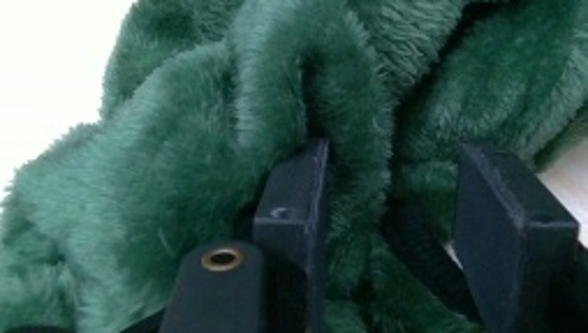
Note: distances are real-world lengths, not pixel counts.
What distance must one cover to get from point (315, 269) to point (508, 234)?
2.8 centimetres

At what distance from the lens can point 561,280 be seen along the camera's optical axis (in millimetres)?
66

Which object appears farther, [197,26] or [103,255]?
[197,26]

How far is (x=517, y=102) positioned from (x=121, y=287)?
85 millimetres

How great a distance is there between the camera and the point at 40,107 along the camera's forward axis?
16.0cm

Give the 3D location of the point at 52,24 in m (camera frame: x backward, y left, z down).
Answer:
(-0.174, 0.080, -0.048)

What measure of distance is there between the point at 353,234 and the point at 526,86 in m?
0.050

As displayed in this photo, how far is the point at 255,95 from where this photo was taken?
9.4 cm

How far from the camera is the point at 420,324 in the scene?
0.287ft

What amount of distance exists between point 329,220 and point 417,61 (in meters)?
0.041

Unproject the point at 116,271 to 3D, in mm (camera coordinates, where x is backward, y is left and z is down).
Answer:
(-82, 27, 16)

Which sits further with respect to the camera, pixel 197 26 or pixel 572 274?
pixel 197 26

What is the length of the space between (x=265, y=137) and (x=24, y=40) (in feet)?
0.417

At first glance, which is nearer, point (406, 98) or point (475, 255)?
point (475, 255)

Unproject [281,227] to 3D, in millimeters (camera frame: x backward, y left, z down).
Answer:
(-68, 2, 8)

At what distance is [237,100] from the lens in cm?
9.0

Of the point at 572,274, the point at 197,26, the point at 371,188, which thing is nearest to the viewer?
the point at 572,274

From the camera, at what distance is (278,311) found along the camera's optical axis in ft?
0.233

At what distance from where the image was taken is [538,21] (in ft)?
0.338

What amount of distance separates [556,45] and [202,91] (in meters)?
0.073

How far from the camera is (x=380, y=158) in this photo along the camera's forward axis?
105mm

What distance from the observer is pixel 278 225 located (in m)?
0.068

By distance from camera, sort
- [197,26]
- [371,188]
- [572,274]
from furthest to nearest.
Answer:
1. [197,26]
2. [371,188]
3. [572,274]
